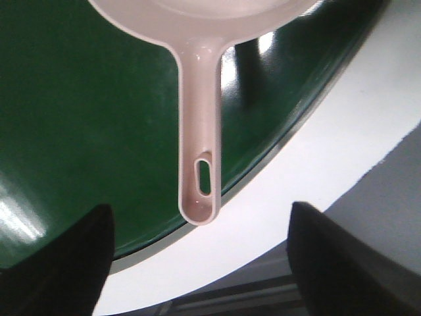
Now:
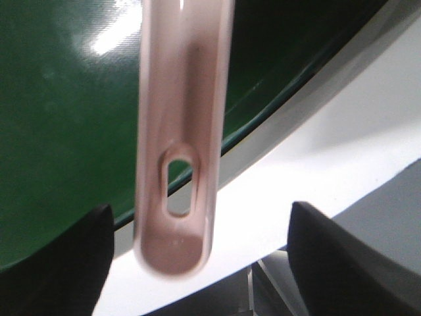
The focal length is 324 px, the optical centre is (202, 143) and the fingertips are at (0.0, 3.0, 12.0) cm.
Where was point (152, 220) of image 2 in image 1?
[190, 194]
